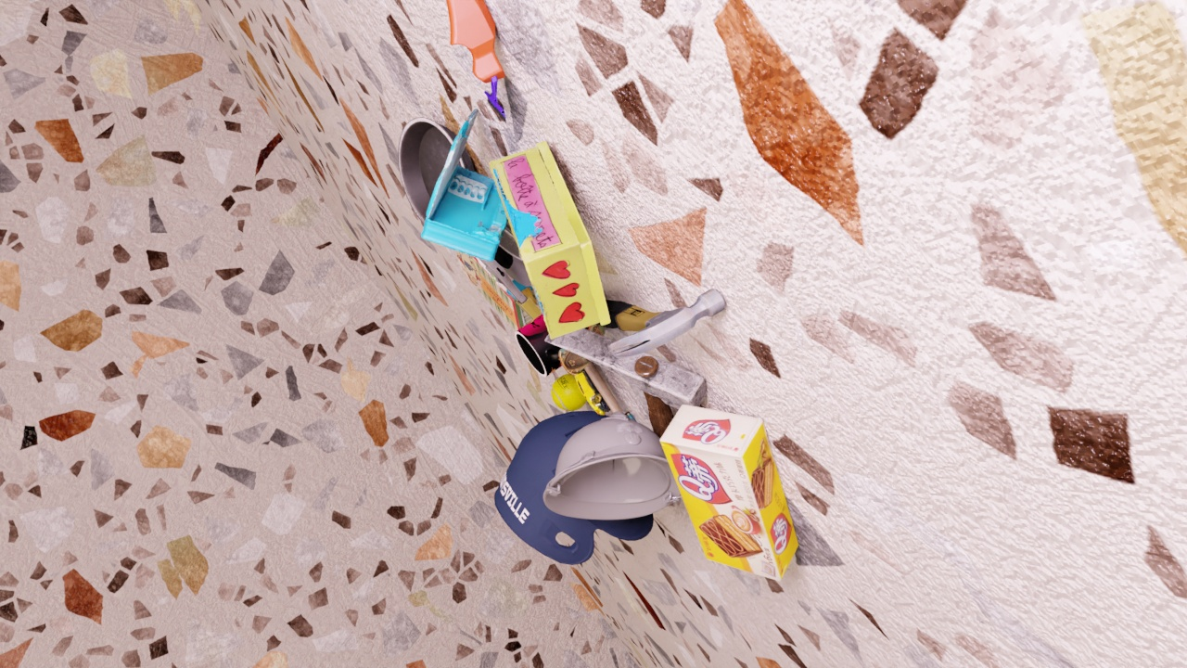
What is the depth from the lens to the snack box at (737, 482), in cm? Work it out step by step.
Edges: (704, 407), (756, 575)
Actual span across the view ≈ 21.1 cm
Span in the image = sqrt((756 - 704)^2 + (575 - 407)^2) = 176 px
Focal length ≈ 850 px
Distance from the camera = focal length * actual span / span in the image = 850 * 21.1 / 176 = 101.9 cm
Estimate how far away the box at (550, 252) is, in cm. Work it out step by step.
Edges: (519, 151), (585, 328)
Actual span across the view ≈ 21.5 cm
Span in the image = sqrt((585 - 519)^2 + (328 - 151)^2) = 189 px
Distance from the camera = focal length * actual span / span in the image = 850 * 21.5 / 189 = 96.7 cm
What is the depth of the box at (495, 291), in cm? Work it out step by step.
Edges: (460, 256), (539, 316)
Actual span across the view ≈ 17.6 cm
Span in the image = sqrt((539 - 460)^2 + (316 - 256)^2) = 99 px
Distance from the camera = focal length * actual span / span in the image = 850 * 17.6 / 99 = 151.1 cm
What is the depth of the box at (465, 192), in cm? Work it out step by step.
Edges: (477, 110), (430, 242)
Actual span across the view ≈ 17.9 cm
Span in the image = sqrt((477 - 430)^2 + (242 - 110)^2) = 140 px
Distance from the camera = focal length * actual span / span in the image = 850 * 17.9 / 140 = 108.7 cm
